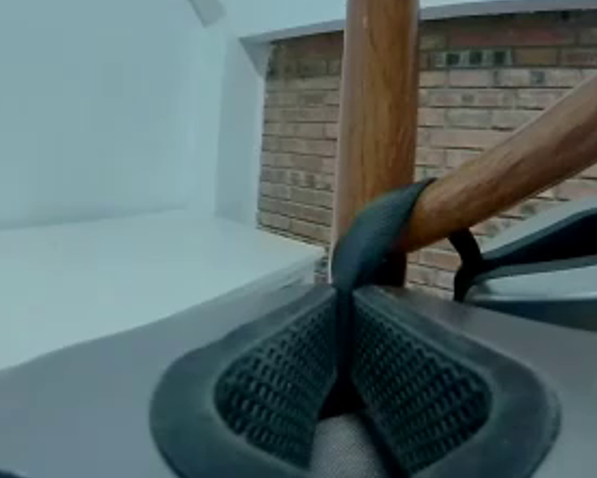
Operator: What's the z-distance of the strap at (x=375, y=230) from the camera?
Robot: about 0.112 m
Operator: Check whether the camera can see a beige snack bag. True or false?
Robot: false
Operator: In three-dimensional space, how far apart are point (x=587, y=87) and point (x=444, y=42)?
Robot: about 0.937 m
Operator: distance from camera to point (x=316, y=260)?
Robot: about 0.932 m
